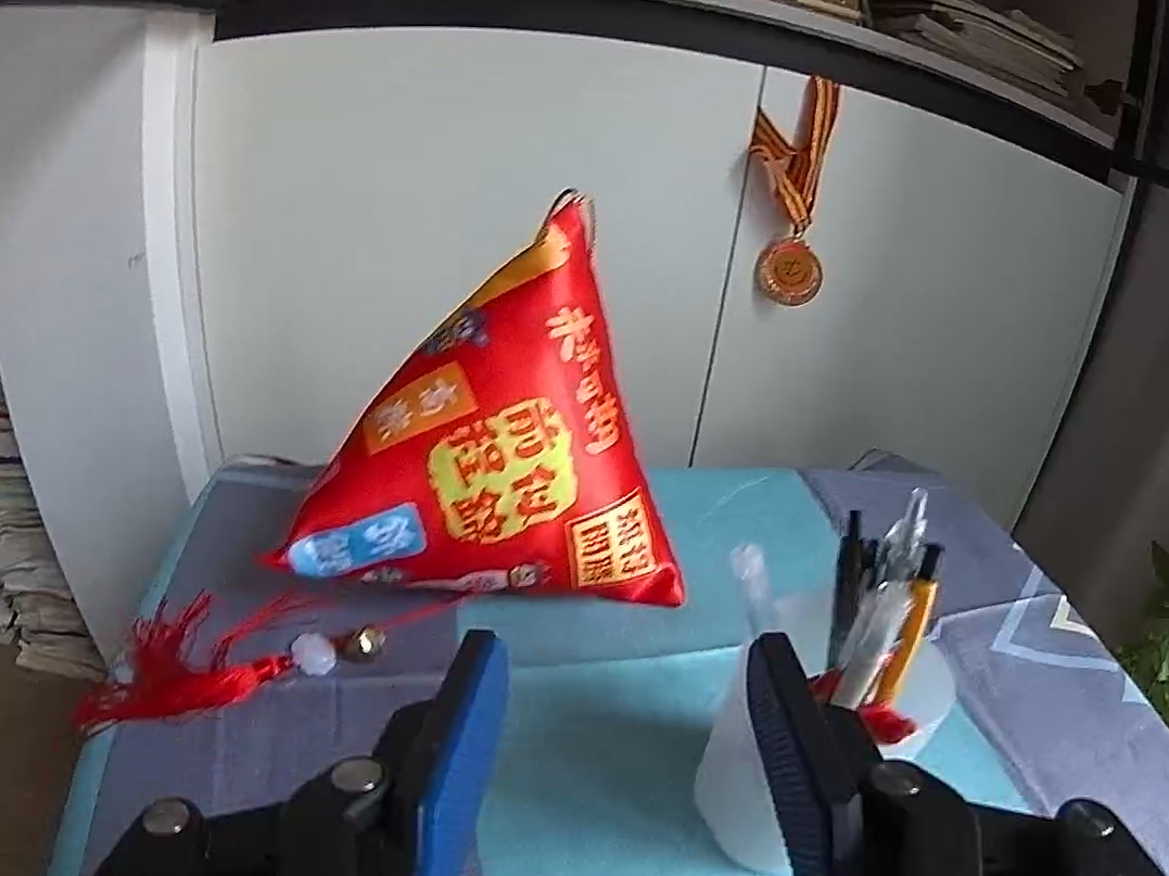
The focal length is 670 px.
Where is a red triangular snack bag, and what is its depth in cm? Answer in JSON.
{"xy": [491, 470], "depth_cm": 27.6}
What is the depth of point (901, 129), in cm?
56.3
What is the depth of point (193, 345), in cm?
54.8
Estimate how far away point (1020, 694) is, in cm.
32.3
